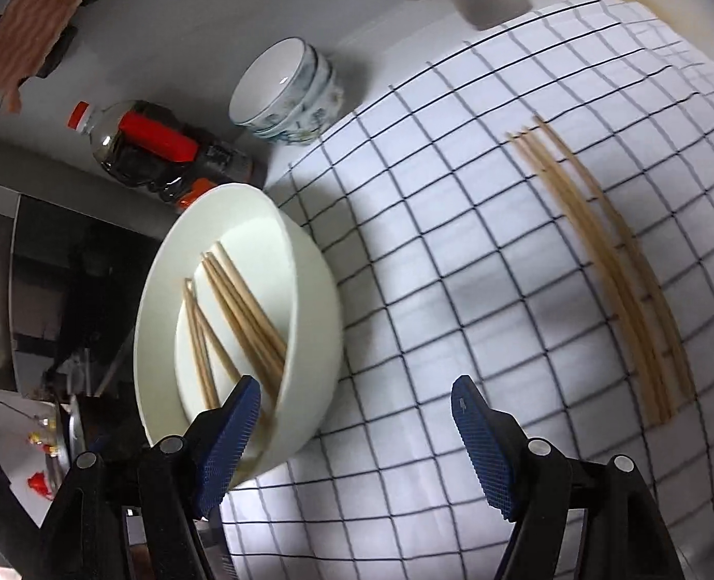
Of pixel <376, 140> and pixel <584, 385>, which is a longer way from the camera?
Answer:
Pixel <376, 140>.
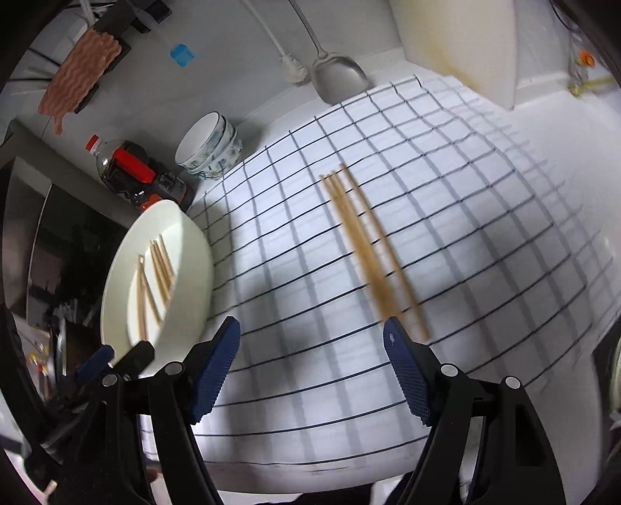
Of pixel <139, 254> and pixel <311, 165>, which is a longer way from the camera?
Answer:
Pixel <139, 254>.
